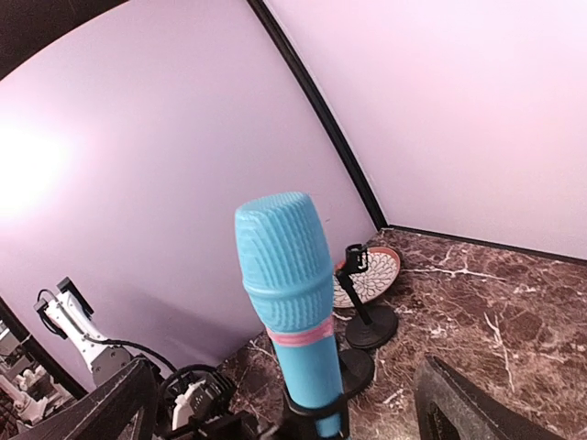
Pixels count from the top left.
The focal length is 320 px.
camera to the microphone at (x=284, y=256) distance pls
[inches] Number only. 5.1
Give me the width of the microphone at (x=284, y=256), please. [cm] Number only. 3.7
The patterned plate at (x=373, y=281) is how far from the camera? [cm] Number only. 71.5
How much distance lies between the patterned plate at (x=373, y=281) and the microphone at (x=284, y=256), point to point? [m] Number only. 0.636
